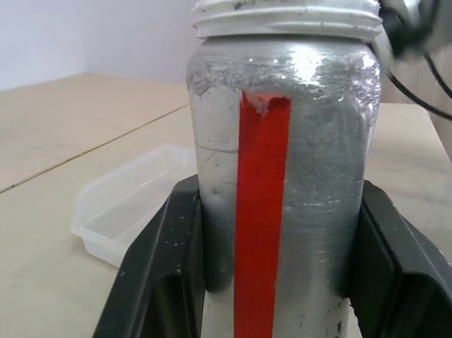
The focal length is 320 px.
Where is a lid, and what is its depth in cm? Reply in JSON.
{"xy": [282, 11], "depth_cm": 5.8}
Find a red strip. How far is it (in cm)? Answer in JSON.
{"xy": [264, 122], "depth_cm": 5.9}
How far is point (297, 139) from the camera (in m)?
0.06
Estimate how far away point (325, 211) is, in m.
0.07
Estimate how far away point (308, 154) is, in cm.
6.1
